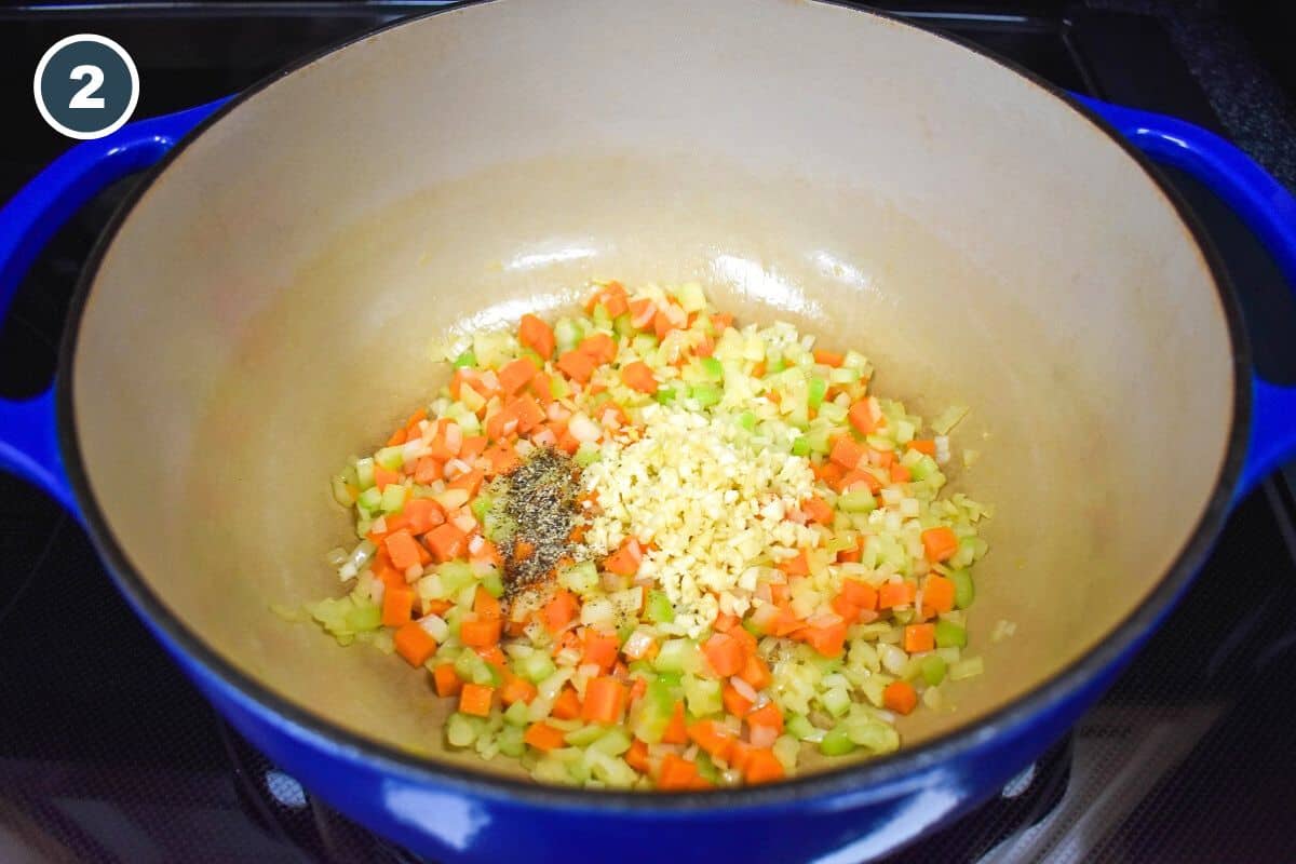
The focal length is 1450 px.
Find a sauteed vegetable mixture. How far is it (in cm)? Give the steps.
Position in the image: (662, 547)
Endpoints: (356, 526), (968, 572)
Size in pixels = sqrt((968 - 356)^2 + (572 - 526)^2) = 614 px
Real size ≈ 14.7 cm
Depth = focal length * real size / size in pixels = 1450 * 14.7 / 614 = 34.7 cm
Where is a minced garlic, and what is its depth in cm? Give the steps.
Position in the image: (699, 509)
Endpoints: (601, 457), (790, 556)
Size in pixels = sqrt((790 - 601)^2 + (556 - 457)^2) = 213 px
Real size ≈ 5.2 cm
Depth = focal length * real size / size in pixels = 1450 * 5.2 / 213 = 35.4 cm
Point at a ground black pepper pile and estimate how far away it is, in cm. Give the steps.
Position in the image: (537, 517)
Endpoints: (516, 595), (551, 447)
Size in pixels = sqrt((551 - 516)^2 + (595 - 447)^2) = 152 px
Real size ≈ 3.7 cm
Depth = focal length * real size / size in pixels = 1450 * 3.7 / 152 = 35.3 cm
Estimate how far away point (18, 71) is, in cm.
44.0
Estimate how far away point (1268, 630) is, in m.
0.33
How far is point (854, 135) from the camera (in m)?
0.37
